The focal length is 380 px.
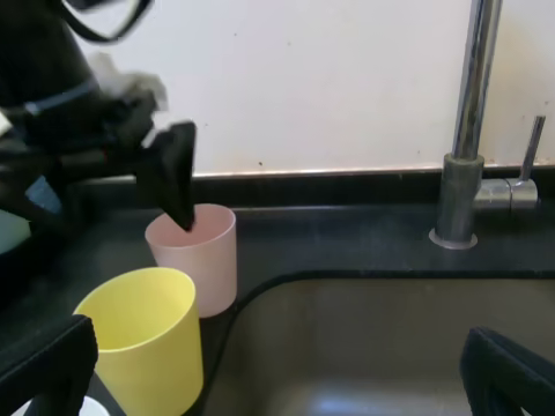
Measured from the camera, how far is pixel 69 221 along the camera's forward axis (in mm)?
295

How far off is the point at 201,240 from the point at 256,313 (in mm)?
81

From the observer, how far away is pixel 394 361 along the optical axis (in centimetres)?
28.8

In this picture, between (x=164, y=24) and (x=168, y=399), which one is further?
(x=164, y=24)

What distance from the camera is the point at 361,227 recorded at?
17.35 inches

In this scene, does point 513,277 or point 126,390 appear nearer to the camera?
point 126,390

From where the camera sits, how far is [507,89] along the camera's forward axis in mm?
430

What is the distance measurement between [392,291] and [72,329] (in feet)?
1.01

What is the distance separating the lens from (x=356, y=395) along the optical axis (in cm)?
26.6

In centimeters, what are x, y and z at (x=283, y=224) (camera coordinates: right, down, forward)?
(0.8, 2.1, 46.4)

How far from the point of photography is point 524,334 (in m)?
0.30

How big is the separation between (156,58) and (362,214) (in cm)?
31.1

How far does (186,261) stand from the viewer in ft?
0.97

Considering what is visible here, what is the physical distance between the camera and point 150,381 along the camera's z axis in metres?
0.21

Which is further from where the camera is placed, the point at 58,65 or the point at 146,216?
the point at 146,216

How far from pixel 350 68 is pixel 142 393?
0.38m

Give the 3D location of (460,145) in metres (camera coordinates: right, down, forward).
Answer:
(0.174, -0.060, 0.358)

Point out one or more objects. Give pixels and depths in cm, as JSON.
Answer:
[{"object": "pink cup", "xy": [198, 260], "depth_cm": 29.6}, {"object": "faucet", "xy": [470, 128], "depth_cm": 34.6}]
